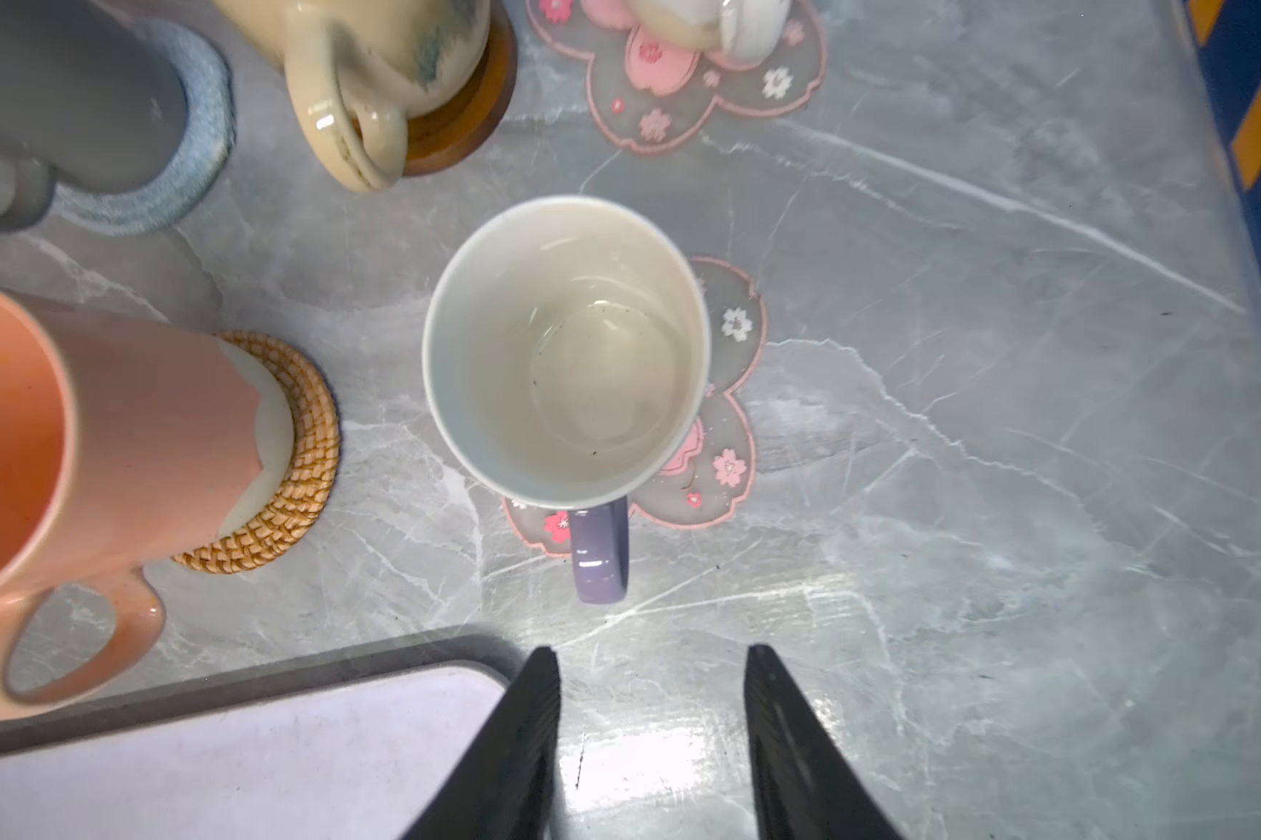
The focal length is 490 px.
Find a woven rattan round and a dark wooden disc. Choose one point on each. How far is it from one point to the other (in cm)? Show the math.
Woven rattan round: pixel (307, 454), depth ≈ 23.1 cm
Dark wooden disc: pixel (491, 85), depth ≈ 23.6 cm
Offset across the image ≈ 18.7 cm
Depth offset = 23.6 - 23.1 = 0.5 cm
Distance = √(offset across the image² + depth offset²) = √(18.7² + 0.5²) = 18.7 cm
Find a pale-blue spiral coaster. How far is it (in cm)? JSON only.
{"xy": [205, 121], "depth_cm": 24.6}
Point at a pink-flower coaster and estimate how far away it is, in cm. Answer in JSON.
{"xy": [672, 114], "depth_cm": 24.2}
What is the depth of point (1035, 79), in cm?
23.8
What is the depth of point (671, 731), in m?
0.220
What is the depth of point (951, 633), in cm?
21.9
